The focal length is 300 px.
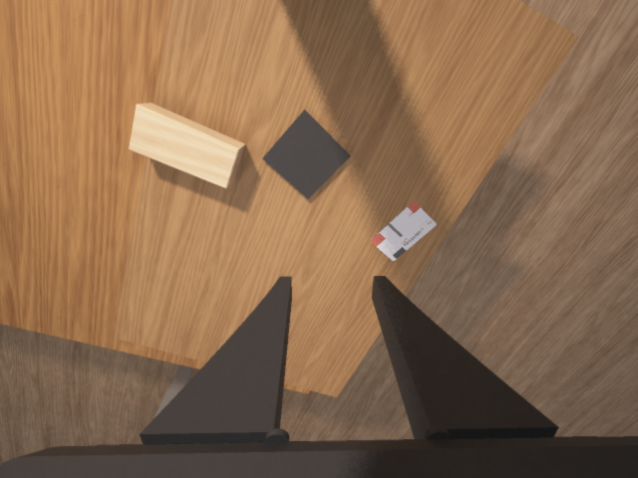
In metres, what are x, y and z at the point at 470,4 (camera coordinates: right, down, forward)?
(0.166, -0.257, 0.332)

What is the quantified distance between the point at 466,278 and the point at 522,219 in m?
0.32

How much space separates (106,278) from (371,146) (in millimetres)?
454

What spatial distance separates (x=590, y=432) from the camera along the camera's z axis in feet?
6.03

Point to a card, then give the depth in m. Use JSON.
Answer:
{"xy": [404, 231], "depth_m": 0.452}

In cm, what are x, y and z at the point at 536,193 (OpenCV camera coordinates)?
(83.0, -17.3, 115.4)

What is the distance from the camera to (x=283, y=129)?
1.269 ft

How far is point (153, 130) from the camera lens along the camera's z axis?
350 mm

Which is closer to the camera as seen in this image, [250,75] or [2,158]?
[250,75]

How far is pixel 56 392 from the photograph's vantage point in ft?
5.25

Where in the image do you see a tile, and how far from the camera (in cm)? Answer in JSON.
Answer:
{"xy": [306, 155], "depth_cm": 39.5}

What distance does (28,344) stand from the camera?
1447 millimetres

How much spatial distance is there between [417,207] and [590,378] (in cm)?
194.2

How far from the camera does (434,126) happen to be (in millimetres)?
388

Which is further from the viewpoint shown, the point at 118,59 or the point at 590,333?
the point at 590,333

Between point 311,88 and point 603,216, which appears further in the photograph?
point 603,216

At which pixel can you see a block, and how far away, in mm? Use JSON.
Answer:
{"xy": [184, 144], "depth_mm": 358}

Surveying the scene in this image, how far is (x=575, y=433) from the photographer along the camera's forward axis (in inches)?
72.44

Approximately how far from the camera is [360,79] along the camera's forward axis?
0.36 meters

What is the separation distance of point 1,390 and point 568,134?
283.8 cm
